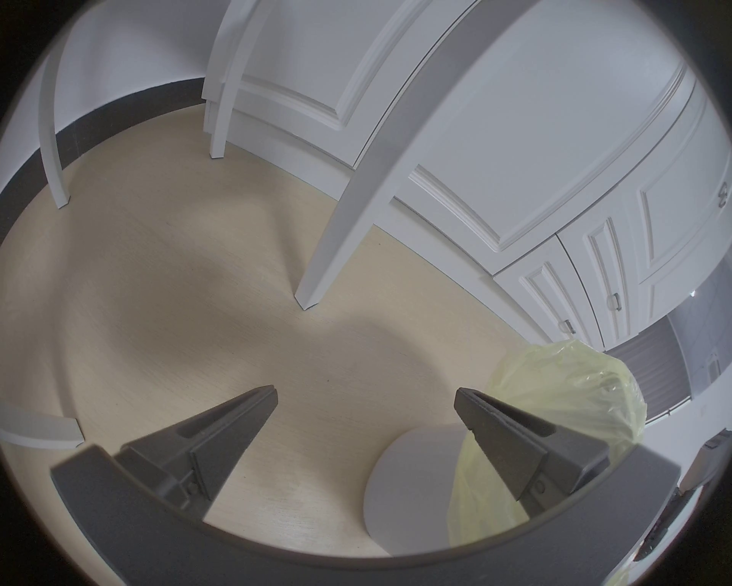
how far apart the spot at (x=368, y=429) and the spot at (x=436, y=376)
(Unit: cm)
Around 15.5 centimeters.

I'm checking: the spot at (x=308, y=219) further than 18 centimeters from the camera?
Yes.

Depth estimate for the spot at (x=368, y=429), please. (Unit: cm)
Roughly 21.2 centimeters from the viewpoint.

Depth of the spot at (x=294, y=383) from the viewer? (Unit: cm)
About 20.0 centimeters from the camera.

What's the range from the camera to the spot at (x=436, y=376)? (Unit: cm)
It's 31.1 centimeters away.

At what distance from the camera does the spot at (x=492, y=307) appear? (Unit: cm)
Depth: 53.1 centimeters.

